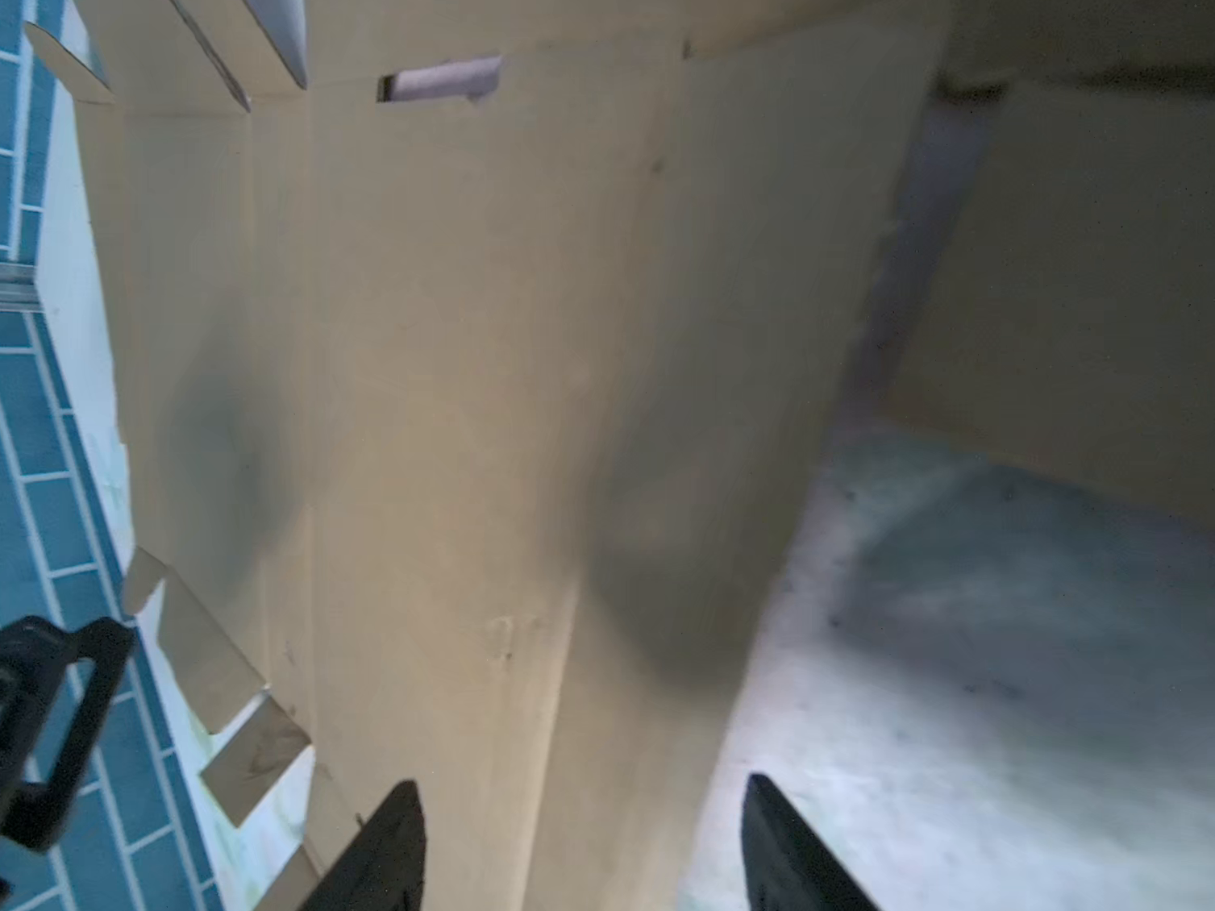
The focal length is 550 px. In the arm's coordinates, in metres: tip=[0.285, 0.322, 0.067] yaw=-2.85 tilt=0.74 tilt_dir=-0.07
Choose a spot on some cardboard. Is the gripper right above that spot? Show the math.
Cardboard: at (1123, 342)
Spot straight below the gripper: (706, 678)
Gap right in the image ≈ 0.061 m
Gap up in the image ≈ 0.072 m
Image right, in the arm's axes = (cos(yaw), sin(yaw)) = (cos(-2.85), sin(-2.85)) = (-0.958, -0.287)
Image up, in the arm's axes = (-sin(yaw), cos(yaw)) = (0.287, -0.958)
Move = gap right × image right + gap up × image up = 0.061 × (-0.958, -0.287) + 0.072 × (0.287, -0.958) = (-0.038, -0.086) m
Target = tip + move = (0.285, 0.322) + (-0.038, -0.086) = (0.247, 0.236) m
Distance to move = √((-0.038)² + (-0.086)²) = 0.094 m
Lined up (within 0.02 m)? 0.094 ≥ 0.02, so no
